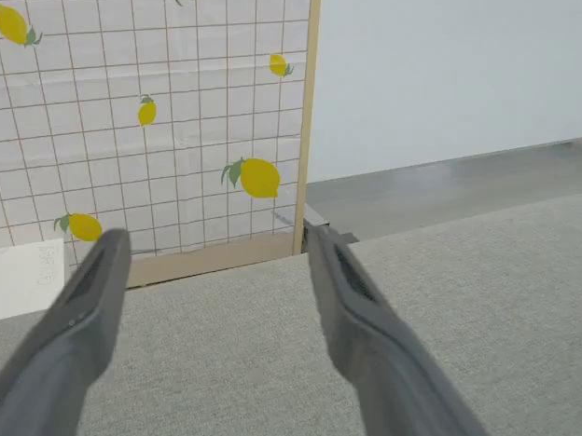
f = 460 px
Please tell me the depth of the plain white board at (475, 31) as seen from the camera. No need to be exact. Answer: 120 cm.
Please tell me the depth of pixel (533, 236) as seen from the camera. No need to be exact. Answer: 44 cm.
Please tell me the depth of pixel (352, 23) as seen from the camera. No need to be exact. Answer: 103 cm.
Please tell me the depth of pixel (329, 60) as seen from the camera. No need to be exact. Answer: 105 cm.
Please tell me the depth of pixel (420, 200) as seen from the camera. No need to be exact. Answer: 127 cm.
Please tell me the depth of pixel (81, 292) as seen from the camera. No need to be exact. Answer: 9 cm.
